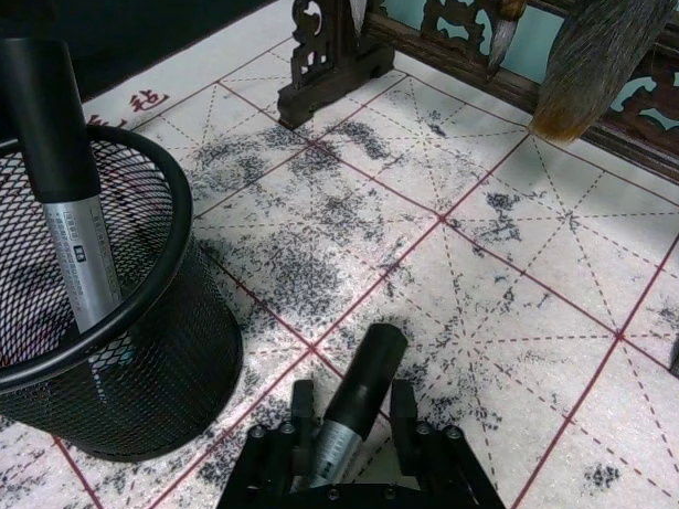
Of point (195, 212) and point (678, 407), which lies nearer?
point (678, 407)

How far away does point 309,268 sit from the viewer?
0.730ft

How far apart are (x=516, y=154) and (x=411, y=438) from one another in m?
0.20

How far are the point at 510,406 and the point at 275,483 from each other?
112 millimetres

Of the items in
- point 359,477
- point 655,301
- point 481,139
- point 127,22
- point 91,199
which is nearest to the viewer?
point 91,199

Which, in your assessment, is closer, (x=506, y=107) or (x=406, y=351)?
(x=406, y=351)

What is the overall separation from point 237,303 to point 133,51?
0.26 m

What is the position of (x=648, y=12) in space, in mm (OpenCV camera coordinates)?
(99, -78, 141)

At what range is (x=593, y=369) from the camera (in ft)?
0.63

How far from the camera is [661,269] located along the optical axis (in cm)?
22.2

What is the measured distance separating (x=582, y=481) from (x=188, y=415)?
6.06 inches

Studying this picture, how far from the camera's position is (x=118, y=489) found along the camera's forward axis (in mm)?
166

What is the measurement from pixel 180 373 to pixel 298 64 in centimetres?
19.7

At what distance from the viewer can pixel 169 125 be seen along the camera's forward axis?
29.1 centimetres

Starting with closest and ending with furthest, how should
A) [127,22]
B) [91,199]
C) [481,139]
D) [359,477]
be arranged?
[91,199] < [359,477] < [481,139] < [127,22]

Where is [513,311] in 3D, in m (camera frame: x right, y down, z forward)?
(0.083, 0.028, 0.209)

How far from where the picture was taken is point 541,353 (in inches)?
7.73

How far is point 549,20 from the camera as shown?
0.27 metres

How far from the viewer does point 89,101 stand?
1.013 ft

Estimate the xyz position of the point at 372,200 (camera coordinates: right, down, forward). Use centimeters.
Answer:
(1.9, -3.1, 25.0)

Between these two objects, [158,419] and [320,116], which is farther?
[320,116]

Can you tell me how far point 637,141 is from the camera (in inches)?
7.45

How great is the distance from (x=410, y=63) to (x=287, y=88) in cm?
11.1
